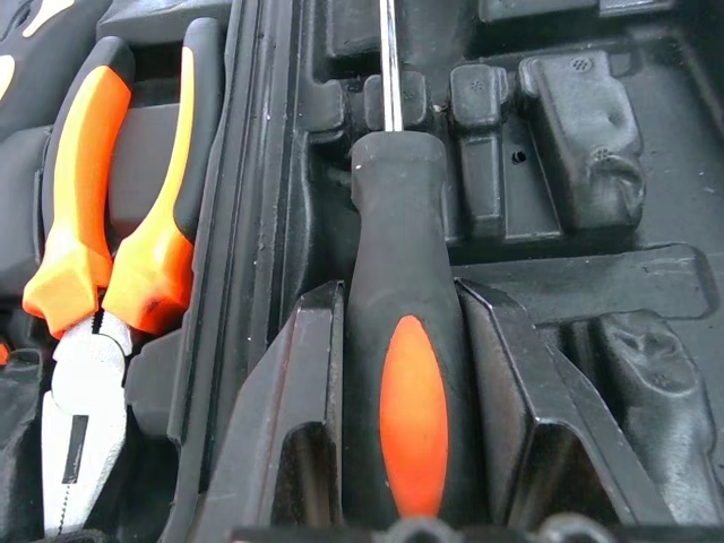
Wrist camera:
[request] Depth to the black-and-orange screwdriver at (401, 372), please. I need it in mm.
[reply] 71
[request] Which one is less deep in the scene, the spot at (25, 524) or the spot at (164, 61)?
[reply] spot at (25, 524)
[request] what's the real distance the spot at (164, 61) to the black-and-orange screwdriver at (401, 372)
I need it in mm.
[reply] 138
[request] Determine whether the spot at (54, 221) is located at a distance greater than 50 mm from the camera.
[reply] yes
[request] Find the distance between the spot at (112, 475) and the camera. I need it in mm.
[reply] 94
